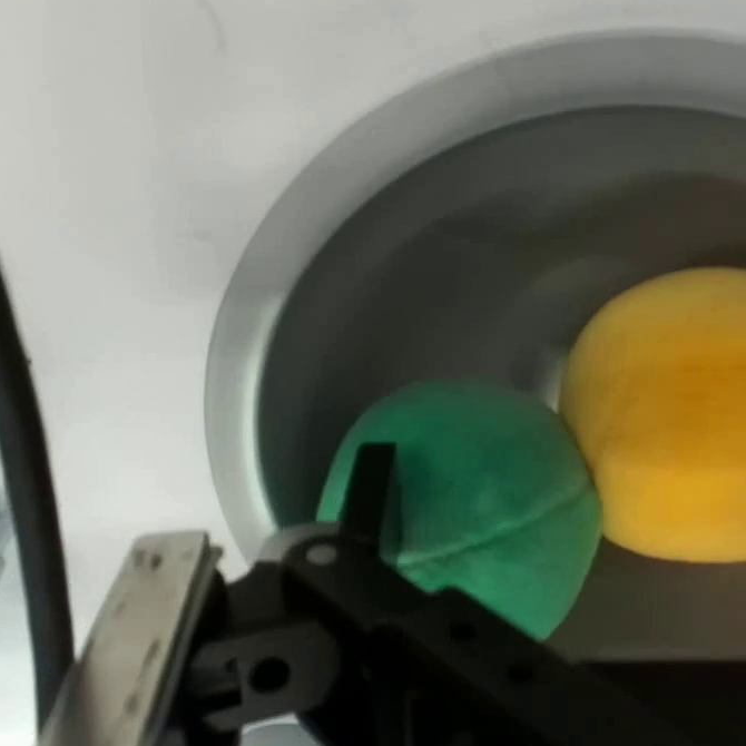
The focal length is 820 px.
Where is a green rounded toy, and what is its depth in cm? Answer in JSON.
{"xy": [489, 509], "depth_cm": 14.5}
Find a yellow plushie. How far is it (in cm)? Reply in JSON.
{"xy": [709, 416], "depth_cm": 14.5}
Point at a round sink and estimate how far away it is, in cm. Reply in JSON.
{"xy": [647, 71], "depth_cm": 13.0}
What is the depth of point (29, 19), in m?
0.142
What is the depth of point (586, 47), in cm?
13.0
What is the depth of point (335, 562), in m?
0.112
